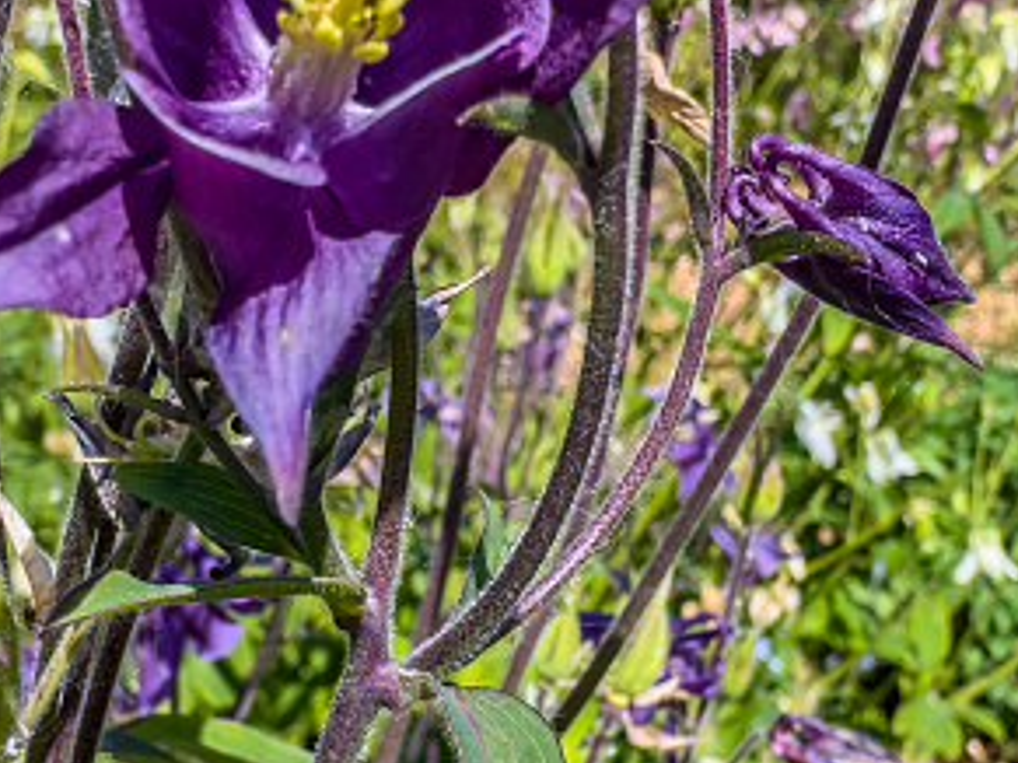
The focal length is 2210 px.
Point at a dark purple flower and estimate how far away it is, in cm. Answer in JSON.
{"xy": [858, 225], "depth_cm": 15.5}
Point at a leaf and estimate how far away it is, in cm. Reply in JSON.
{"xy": [190, 593], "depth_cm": 13.1}
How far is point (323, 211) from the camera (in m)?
0.123
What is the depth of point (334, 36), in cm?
12.5
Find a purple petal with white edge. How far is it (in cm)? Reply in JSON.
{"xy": [299, 344], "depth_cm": 11.9}
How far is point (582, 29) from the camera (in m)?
0.125
